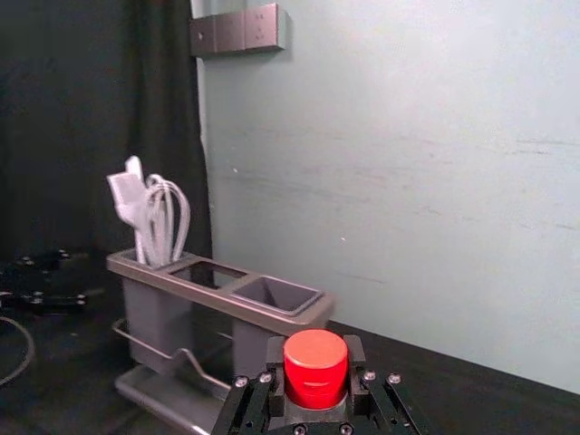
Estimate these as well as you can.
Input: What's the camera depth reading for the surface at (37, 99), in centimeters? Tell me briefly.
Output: Looks like 73.9 cm.
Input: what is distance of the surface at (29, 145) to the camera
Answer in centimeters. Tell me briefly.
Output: Estimated at 74.9 cm.
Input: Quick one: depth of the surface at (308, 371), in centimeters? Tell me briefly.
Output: 13.6 cm from the camera.
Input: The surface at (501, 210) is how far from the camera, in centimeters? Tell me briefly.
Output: 68.0 cm.
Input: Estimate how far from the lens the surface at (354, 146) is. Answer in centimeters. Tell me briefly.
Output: Looks like 79.6 cm.
